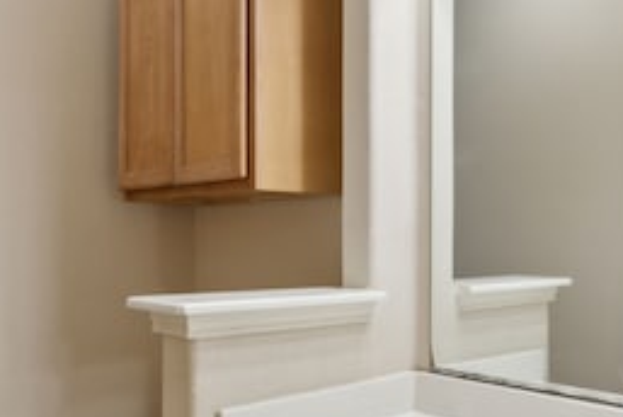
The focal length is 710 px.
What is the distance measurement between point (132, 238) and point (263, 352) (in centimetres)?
123

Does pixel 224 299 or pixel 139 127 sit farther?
pixel 139 127

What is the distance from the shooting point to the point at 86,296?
2527 mm

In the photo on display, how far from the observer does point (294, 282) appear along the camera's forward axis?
7.46ft

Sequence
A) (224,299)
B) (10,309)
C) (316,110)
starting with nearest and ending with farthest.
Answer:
(224,299)
(316,110)
(10,309)

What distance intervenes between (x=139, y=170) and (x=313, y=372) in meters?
1.07

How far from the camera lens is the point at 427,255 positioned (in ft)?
5.97

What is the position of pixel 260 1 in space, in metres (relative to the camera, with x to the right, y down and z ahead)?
(-0.12, -0.52, 1.88)

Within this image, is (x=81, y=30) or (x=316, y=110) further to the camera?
(x=81, y=30)

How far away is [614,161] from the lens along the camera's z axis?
1500 mm

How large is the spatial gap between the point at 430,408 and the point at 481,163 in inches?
25.1

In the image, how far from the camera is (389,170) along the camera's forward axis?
5.82ft

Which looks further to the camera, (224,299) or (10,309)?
(10,309)

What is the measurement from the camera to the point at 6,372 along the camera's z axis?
7.69ft

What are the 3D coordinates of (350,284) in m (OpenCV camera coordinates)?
(0.10, 0.19, 1.77)

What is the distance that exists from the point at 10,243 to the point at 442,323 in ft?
4.59

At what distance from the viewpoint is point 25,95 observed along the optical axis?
8.00 ft

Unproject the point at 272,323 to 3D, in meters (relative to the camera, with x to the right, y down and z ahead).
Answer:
(-0.07, 0.25, 1.54)

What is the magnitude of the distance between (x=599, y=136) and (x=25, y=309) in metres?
1.83

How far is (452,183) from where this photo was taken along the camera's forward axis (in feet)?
5.96

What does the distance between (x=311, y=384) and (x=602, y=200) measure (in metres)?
0.78

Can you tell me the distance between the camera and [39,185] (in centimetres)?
245

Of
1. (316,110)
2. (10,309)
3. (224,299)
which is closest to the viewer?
(224,299)
